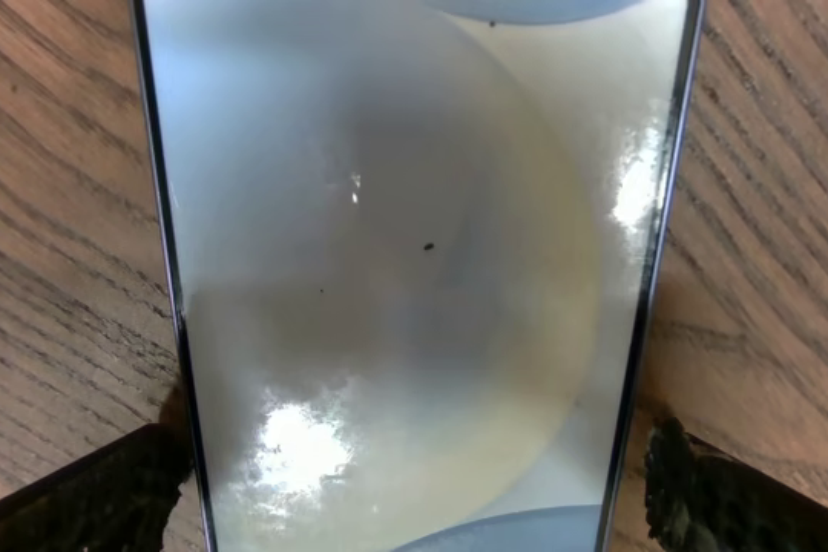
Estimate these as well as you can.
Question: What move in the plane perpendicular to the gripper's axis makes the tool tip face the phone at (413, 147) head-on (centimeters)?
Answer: 0.0 cm left / 5.6 cm up

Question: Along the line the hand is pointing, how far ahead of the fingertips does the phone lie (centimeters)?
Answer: 0.8 cm

